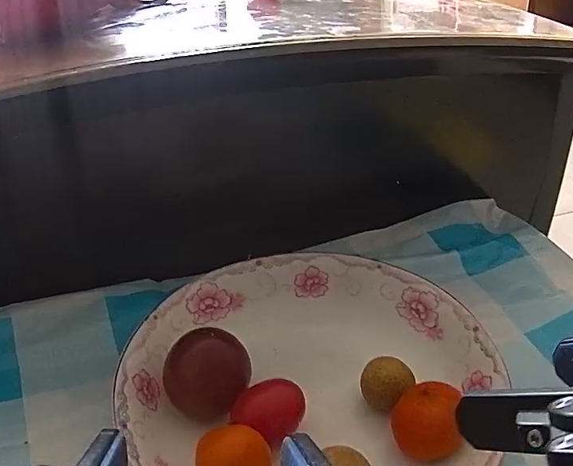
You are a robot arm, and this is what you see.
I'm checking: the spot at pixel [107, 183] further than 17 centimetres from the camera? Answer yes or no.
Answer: Yes
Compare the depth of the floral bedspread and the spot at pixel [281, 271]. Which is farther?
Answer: Not visible
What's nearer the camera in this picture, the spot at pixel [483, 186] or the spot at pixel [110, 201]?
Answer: The spot at pixel [110, 201]
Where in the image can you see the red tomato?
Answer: [268, 403]
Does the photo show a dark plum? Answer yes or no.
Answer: Yes
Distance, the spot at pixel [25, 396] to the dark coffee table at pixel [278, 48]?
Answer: Approximately 22.6 centimetres
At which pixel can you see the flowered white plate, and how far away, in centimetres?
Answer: [324, 272], 33.3 centimetres
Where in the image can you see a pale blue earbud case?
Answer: Not found
